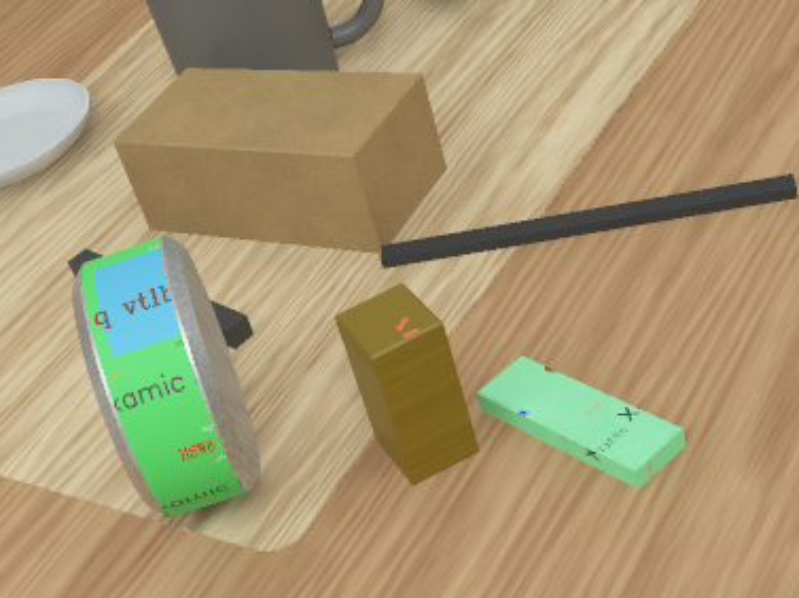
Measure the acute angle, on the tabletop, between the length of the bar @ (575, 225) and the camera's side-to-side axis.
3°
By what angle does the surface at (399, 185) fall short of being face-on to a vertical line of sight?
90°
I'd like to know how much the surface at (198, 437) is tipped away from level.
82°
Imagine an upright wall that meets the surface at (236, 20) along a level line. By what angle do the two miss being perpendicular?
88°
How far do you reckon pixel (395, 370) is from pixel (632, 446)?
0.073 m
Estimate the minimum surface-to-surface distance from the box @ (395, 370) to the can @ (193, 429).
0.038 m
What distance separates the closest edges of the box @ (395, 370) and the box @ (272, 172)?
0.096 m
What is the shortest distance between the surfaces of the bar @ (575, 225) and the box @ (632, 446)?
0.072 m
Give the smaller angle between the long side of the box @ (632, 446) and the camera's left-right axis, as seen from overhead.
47°
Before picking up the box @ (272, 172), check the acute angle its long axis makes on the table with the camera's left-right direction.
28°
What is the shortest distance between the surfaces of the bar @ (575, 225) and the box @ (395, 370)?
0.084 m
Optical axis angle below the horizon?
35°
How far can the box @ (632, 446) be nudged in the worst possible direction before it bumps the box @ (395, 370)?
0.010 m
